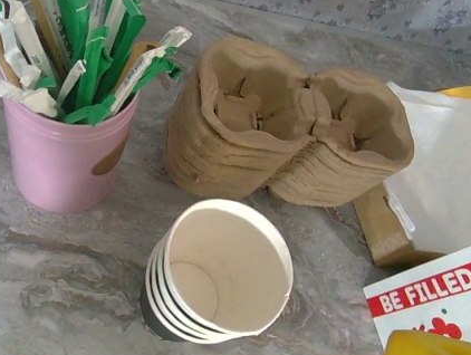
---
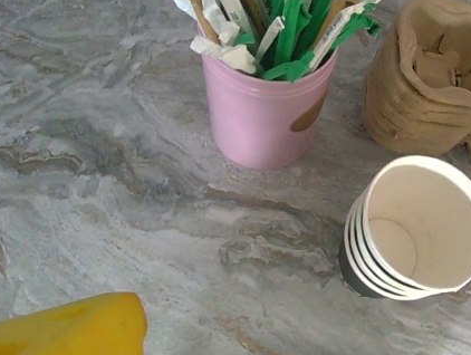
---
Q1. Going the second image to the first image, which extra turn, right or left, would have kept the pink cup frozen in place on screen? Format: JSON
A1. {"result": "left"}

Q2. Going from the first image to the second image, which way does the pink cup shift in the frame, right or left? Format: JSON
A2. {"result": "right"}

